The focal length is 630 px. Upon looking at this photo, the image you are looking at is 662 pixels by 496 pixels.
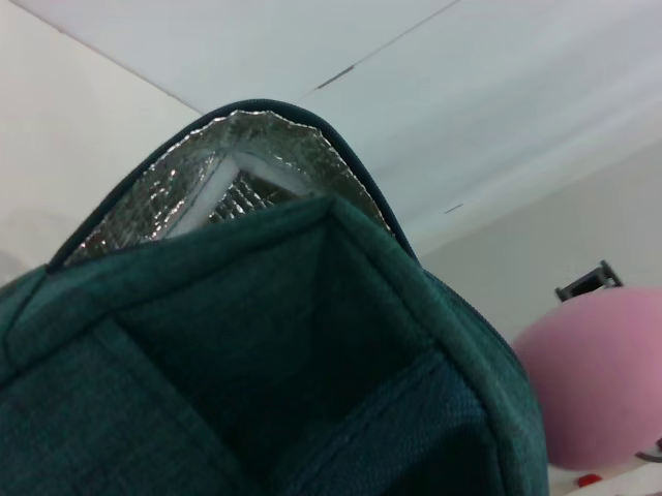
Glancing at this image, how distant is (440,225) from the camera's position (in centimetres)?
142.9

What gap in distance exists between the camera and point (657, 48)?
93.4 cm

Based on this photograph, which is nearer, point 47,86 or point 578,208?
point 47,86

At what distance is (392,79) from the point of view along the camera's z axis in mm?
693

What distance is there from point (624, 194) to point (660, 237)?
5.26 inches

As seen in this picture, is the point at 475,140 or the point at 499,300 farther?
the point at 499,300

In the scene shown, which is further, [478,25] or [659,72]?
[659,72]

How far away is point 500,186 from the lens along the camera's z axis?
4.349ft

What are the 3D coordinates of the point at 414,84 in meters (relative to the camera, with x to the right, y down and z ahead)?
(0.103, -0.191, 0.724)

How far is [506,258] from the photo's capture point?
5.429 feet

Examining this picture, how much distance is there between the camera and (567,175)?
1.48 meters

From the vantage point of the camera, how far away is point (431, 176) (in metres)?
1.07

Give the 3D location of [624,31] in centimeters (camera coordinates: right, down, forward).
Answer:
(39.1, -28.6, 82.8)

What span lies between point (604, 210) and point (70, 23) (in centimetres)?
145.7

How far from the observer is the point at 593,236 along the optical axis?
160.3 centimetres

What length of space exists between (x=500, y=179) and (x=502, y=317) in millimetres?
512

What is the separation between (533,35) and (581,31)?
0.09 m

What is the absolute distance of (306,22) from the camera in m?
0.54

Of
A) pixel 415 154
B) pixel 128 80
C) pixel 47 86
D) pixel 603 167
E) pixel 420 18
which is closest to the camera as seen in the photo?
pixel 47 86

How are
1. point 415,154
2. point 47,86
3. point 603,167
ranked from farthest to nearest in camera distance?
point 603,167 → point 415,154 → point 47,86

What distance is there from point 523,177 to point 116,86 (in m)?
1.03

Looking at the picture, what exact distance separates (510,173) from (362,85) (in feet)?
2.16

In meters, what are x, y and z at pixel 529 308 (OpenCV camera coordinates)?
(0.530, 0.150, 1.638)
